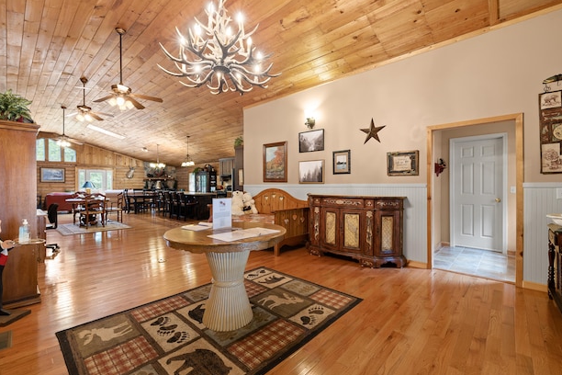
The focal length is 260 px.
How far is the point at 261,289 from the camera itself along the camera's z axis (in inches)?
112

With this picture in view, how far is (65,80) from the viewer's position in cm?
565

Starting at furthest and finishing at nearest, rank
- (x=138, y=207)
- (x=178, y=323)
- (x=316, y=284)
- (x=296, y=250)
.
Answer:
(x=138, y=207) → (x=296, y=250) → (x=316, y=284) → (x=178, y=323)

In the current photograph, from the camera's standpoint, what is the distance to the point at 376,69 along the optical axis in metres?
4.01

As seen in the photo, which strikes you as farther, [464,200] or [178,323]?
[464,200]

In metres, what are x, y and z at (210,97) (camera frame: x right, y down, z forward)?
(-1.64, -2.09, 5.96)

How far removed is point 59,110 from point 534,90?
445 inches

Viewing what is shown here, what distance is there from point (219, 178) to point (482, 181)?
961cm

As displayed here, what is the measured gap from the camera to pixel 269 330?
2.06 meters

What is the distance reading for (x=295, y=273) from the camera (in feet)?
11.1

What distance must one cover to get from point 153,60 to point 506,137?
243 inches

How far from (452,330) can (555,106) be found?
2.66 meters

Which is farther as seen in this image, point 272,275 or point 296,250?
point 296,250

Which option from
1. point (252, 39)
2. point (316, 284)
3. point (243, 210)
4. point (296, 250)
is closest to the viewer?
point (316, 284)

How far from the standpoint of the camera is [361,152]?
4.24 m

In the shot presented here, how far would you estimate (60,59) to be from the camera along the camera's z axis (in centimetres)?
466

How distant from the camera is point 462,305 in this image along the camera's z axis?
8.16ft

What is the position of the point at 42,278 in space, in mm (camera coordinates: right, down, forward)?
(-3033, 1151, 3265)

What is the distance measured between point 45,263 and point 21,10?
3463mm

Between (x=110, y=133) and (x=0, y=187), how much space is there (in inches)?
351

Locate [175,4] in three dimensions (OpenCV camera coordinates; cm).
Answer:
(-132, -230, 321)

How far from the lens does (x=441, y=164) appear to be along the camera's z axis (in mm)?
4772

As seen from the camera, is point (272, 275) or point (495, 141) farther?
point (495, 141)
